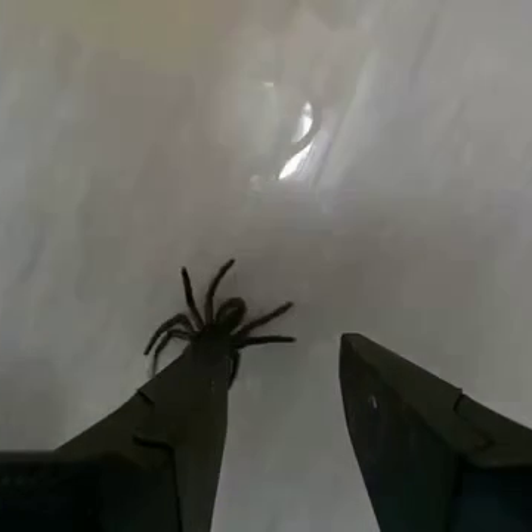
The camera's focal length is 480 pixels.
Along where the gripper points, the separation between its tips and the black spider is 0.7 cm.
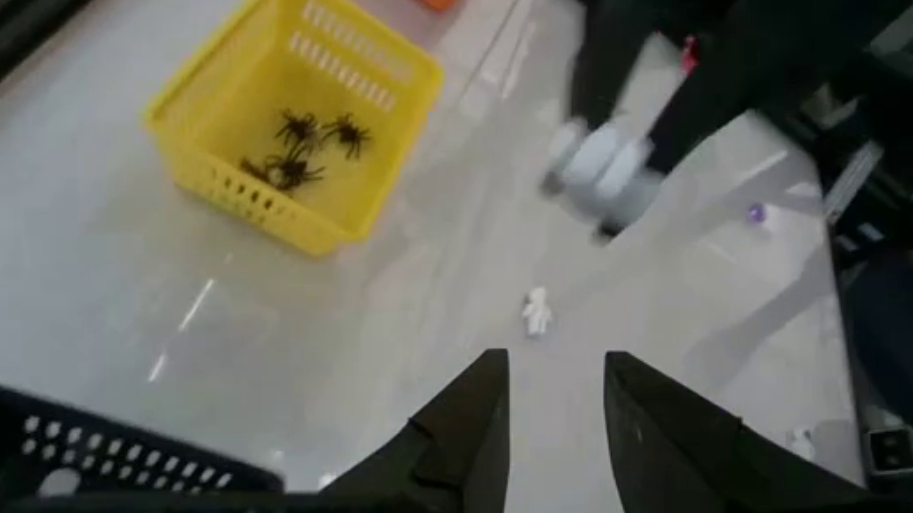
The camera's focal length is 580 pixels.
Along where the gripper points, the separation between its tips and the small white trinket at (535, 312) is 26.9 cm.
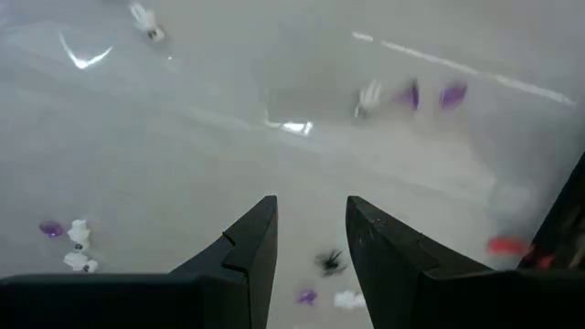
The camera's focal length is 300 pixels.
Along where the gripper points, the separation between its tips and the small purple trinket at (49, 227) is 18.8 cm.
